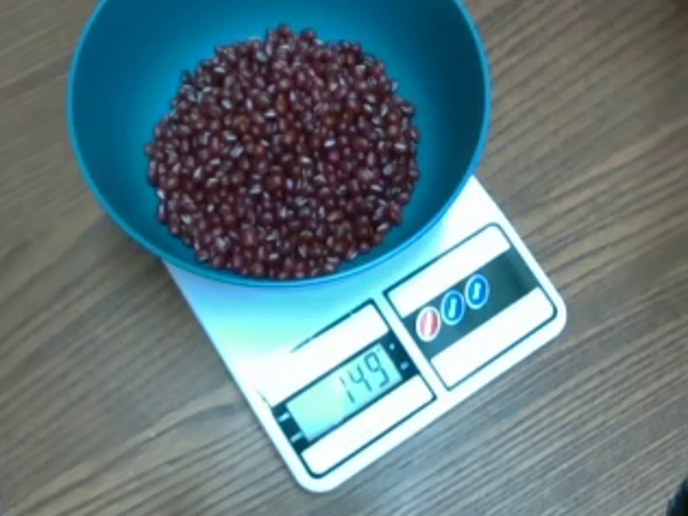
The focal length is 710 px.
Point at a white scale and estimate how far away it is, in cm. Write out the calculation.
Position in the image: (358, 353)
Edges: (239, 386), (503, 217)
Size in the image = sqrt((503 - 239)**2 + (386 - 217)**2) = 313 px
Real size ~ 15.1 cm
Distance from the camera = focal length * real size / size in the image = 710 * 15.1 / 313 = 34.3 cm
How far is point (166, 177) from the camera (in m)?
0.32
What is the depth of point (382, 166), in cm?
32.7
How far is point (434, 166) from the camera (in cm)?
32.3
